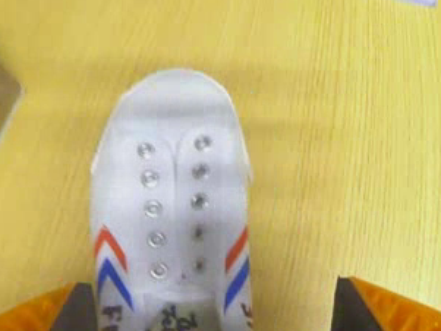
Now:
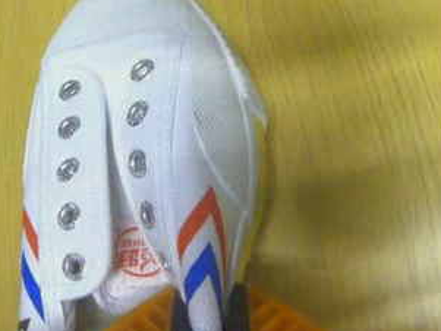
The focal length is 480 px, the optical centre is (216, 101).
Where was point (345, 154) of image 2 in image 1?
out of view
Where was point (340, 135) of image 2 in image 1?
out of view
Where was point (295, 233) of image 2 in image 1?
out of view
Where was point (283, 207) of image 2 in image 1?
out of view
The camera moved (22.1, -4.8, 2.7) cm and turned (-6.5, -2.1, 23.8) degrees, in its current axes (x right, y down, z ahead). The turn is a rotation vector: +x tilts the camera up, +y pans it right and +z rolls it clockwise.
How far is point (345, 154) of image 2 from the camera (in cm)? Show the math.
In image 1: out of view, so can't triangulate
Depth by eye: about 19.3 cm
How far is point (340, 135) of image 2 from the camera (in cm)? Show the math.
In image 1: out of view, so can't triangulate
Depth by eye: about 19.7 cm
